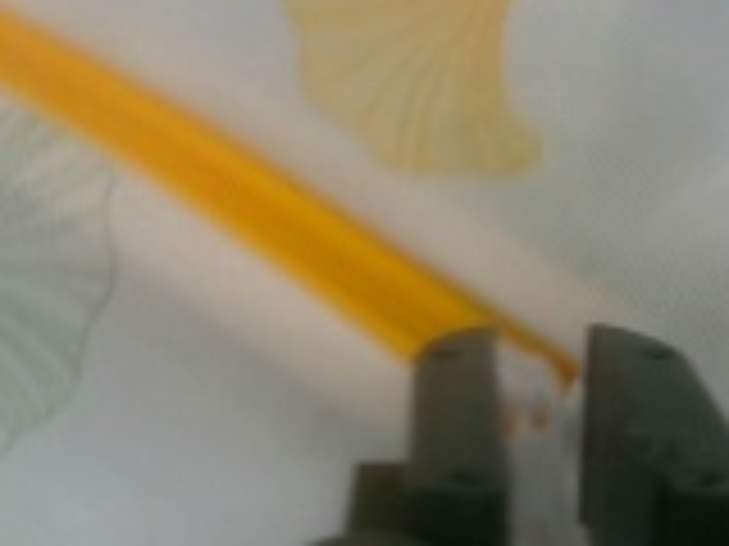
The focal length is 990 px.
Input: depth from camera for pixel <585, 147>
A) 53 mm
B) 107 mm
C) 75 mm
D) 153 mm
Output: D) 153 mm
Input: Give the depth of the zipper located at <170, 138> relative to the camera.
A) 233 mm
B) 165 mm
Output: B) 165 mm
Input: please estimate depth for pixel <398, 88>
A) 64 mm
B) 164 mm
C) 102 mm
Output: B) 164 mm
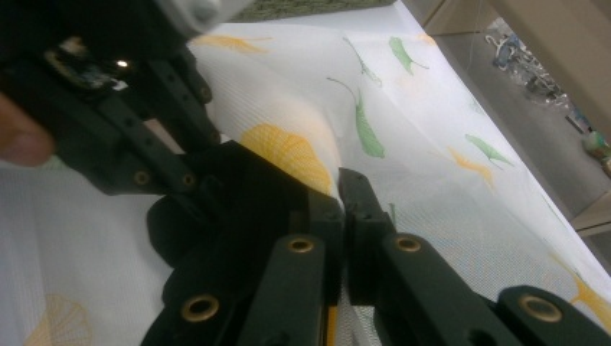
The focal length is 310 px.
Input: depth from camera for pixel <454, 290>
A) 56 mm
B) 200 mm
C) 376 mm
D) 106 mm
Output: A) 56 mm
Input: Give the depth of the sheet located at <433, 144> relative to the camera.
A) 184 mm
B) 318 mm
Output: B) 318 mm
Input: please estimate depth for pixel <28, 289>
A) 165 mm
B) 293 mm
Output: A) 165 mm
